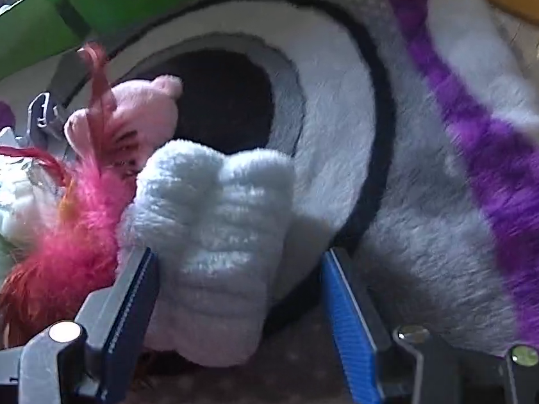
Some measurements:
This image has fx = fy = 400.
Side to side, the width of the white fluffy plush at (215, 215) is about 5.1 cm.
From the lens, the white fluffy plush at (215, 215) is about 12.1 cm away.
